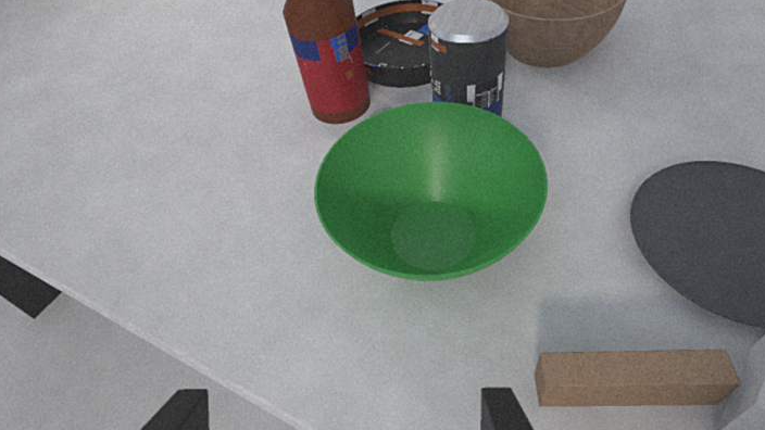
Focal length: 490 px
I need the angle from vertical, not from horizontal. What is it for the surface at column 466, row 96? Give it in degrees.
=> 0°
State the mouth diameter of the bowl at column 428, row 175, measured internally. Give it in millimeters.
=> 162mm
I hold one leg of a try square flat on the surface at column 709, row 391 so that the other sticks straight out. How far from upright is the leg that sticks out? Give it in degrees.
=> 90°
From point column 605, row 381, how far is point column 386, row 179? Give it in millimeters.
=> 217mm
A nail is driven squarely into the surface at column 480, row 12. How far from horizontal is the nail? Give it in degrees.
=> 90°
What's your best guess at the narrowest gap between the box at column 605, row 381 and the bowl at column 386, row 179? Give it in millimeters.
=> 58mm
